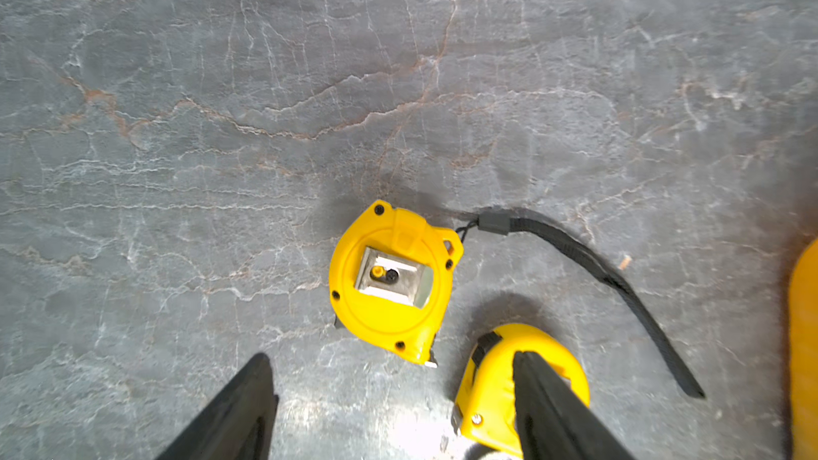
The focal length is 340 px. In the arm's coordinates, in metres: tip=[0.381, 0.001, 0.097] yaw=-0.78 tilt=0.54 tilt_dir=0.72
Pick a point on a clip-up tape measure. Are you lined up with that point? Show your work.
Clip-up tape measure: pixel (392, 280)
Going straight down, the gripper lands at: (383, 311)
Error right in the image ≈ 0.004 m
Error up in the image ≈ 0.014 m
Image right, in the arm's axes = (cos(yaw), sin(yaw)) = (cos(-0.78), sin(-0.78)) = (0.711, -0.703)
Image up, in the arm's axes = (-sin(yaw), cos(yaw)) = (0.703, 0.711)
Move = error right × image right + error up × image up = 0.004 × (0.711, -0.703) + 0.014 × (0.703, 0.711) = (0.013, 0.007) m
Target = tip + move = (0.381, 0.001) + (0.013, 0.007) = (0.394, 0.008) m
Length of the move = √(0.013² + 0.007²) = 0.015 m
Lined up (within 0.02 m)? 0.015 < 0.02, so yes
